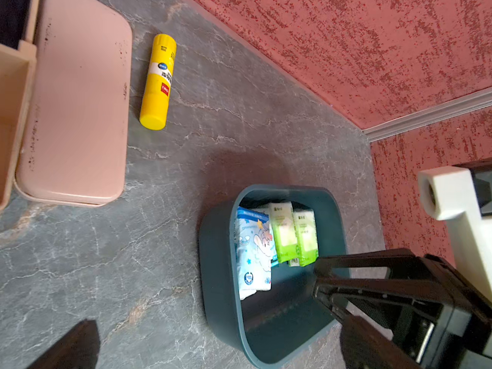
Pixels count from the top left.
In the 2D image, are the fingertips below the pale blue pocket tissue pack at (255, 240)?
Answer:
Yes.
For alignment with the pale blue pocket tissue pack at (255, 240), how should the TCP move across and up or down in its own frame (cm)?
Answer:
Move the gripper 3.4 centimetres right and 7.1 centimetres down.
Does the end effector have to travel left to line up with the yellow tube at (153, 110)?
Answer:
Yes.
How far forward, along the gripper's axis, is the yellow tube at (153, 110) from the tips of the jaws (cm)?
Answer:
About 18.9 centimetres, forward only.
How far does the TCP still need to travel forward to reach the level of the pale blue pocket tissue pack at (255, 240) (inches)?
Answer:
Estimated 5.6 inches.
